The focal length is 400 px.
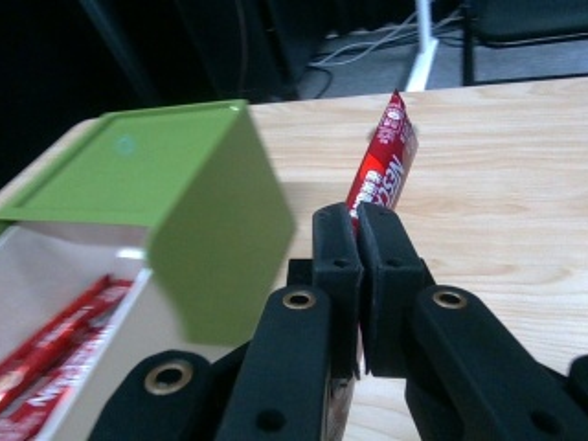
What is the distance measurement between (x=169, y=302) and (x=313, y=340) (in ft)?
0.552

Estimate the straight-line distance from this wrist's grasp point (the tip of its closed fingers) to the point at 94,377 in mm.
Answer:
132

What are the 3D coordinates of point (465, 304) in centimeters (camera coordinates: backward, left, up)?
(-6.9, -3.0, -1.5)

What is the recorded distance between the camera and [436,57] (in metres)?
1.707

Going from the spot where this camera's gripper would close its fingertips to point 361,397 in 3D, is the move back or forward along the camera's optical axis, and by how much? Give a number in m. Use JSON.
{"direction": "forward", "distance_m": 0.128}

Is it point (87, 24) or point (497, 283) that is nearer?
point (497, 283)

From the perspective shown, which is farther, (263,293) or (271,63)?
(271,63)

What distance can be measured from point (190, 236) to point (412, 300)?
169 millimetres

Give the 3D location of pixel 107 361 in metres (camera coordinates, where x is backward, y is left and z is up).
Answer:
(-0.179, 0.082, -0.062)

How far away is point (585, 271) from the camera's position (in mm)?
251

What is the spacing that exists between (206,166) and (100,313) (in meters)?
0.137

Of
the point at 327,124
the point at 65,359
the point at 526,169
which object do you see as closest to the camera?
the point at 65,359

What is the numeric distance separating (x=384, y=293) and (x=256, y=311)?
228mm

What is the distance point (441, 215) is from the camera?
319mm

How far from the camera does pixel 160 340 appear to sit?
20.9 centimetres

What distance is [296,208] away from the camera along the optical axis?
14.92 inches

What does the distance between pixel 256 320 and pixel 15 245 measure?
6.55 inches

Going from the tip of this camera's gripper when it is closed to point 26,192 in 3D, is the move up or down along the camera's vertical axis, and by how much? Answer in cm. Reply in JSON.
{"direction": "up", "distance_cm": 2.5}

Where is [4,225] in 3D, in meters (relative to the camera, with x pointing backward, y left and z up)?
(-0.263, 0.185, -0.003)

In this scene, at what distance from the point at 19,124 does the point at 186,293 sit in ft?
3.673

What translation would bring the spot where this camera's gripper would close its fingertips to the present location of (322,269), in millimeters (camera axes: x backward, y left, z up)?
(34, 8, -3)

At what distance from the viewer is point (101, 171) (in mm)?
271

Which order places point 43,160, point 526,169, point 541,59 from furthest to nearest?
point 541,59
point 43,160
point 526,169

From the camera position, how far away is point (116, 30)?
1.333 metres

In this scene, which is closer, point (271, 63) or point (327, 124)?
point (327, 124)

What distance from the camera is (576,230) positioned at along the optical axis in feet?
0.897

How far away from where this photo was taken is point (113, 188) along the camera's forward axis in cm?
24.9
